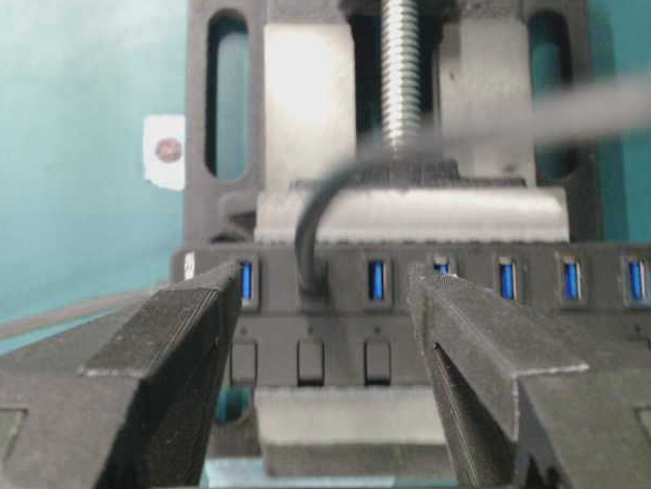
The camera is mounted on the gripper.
The spot at (61, 100) vs the spot at (632, 337): is the first one nearer the camera?
1. No
2. Yes
Answer: 1
What distance separates the spot at (276, 411) from the camera?
1. 883 mm
2. 432 mm
3. 211 mm
Answer: 3
How much is the distance from the spot at (103, 142) to the spot at (609, 271)?
1. 192 mm
2. 90 mm
Answer: 1
How far away from the viewer does the spot at (103, 142) sit?
1. 472 mm
2. 1390 mm
3. 275 mm
4. 810 mm
Answer: 3
Quick one: depth of the spot at (609, 271)?
1. 38 mm
2. 123 mm
3. 221 mm
4. 68 mm
Answer: 3
the depth at the spot at (557, 245)?
1. 118 mm
2. 222 mm
3. 33 mm
4. 63 mm
Answer: 2
